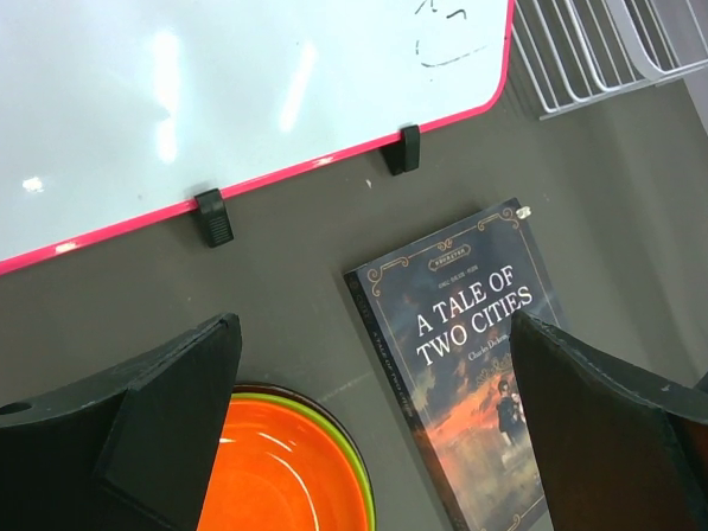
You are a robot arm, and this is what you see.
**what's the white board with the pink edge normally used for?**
It's normally used for writing or drawing with dry-erase markers and wiping it clean.

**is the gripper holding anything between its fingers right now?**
No, nothing gripped.

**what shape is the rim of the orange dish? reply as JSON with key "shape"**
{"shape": "round"}

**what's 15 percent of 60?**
15 percent of 60 is 9.

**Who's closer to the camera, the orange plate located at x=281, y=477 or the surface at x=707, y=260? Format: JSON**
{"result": "orange plate located at x=281, y=477"}

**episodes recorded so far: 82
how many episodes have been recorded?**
82 episodes

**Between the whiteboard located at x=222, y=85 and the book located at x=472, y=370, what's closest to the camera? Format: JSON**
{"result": "whiteboard"}

